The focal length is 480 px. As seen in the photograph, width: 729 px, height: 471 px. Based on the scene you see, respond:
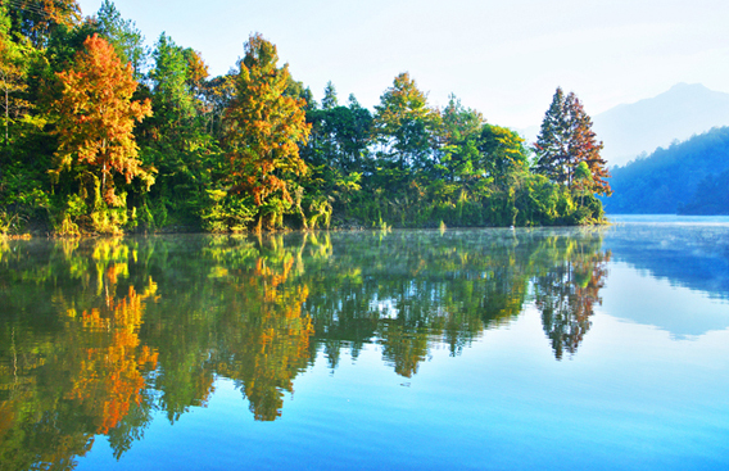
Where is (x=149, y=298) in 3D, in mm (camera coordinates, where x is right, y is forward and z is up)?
(-3265, 7381, -954)

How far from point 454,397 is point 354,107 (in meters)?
34.2

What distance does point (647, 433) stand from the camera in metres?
2.98

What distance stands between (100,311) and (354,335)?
143 inches

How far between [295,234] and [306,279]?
17.8m

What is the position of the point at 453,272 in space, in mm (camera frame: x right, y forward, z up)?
(1963, 10512, -816)

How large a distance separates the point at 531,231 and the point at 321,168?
1418cm

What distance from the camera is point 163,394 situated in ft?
12.0

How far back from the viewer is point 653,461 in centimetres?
266

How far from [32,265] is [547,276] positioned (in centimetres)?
1199

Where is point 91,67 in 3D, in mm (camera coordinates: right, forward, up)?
(-12444, 22070, 7682)

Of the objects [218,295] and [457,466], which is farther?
[218,295]

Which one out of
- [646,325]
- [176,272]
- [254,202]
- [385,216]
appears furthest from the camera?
[385,216]

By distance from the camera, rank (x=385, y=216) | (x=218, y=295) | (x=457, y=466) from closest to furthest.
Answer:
1. (x=457, y=466)
2. (x=218, y=295)
3. (x=385, y=216)

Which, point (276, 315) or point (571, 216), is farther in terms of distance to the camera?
point (571, 216)

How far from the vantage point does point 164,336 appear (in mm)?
5209

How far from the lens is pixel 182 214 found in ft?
91.6

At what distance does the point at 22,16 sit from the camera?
32541mm

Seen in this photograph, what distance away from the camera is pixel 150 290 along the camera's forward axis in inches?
318

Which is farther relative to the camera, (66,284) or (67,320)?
(66,284)

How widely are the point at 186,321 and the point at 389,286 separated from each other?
3707 mm

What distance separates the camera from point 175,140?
1156 inches

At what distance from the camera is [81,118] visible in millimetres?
22147
